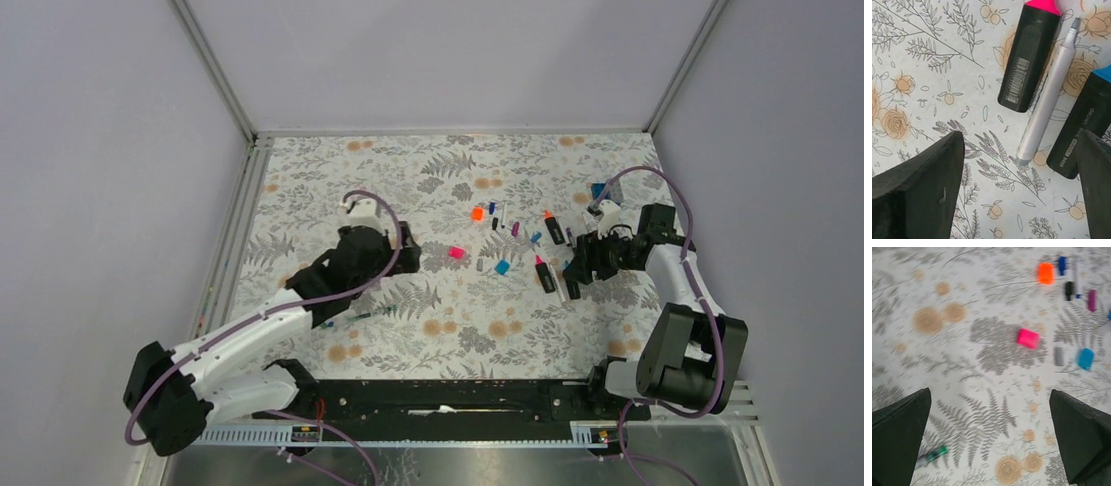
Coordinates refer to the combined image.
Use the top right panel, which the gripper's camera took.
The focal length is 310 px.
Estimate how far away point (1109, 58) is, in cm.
20.8
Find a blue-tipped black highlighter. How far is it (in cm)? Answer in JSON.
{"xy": [1092, 112], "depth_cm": 20.1}
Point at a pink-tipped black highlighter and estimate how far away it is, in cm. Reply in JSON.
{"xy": [1030, 48], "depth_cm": 21.2}
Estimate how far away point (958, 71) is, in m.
0.251
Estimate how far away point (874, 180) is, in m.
0.089
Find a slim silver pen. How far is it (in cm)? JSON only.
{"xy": [1048, 90], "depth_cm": 21.5}
